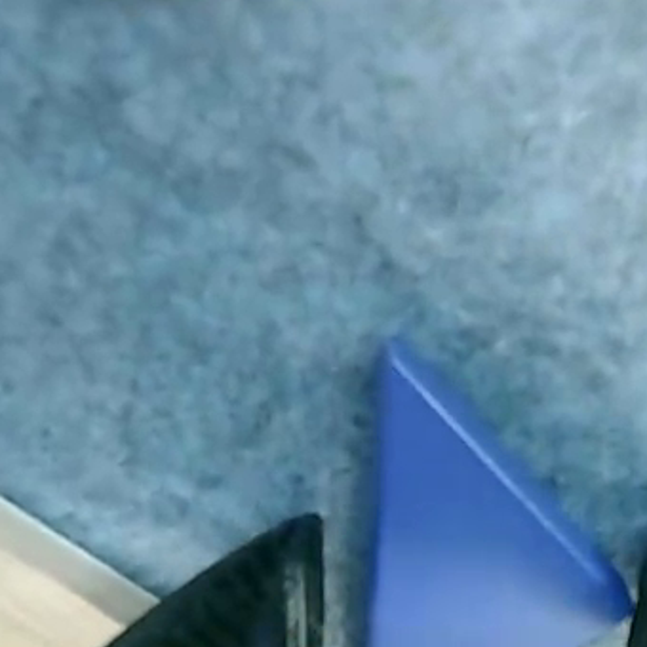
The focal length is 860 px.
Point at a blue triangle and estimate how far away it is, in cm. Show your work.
Location: (490, 587)
Opposite edges: (375, 562), (614, 571)
Span in the image = sqrt((614 - 375)^2 + (571 - 562)^2) = 239 px
Physical span: about 3.1 cm
Depth = focal length * physical span / span in the image = 860 * 3.1 / 239 = 11.2 cm
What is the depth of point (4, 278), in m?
0.108
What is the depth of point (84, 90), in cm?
10.1
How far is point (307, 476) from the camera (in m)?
0.116
